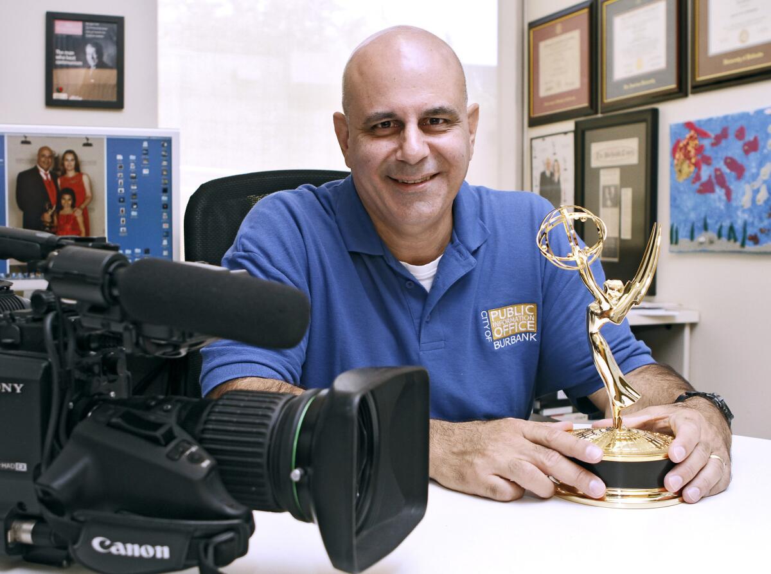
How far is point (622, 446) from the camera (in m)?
0.84
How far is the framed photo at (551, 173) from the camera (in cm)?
283.4
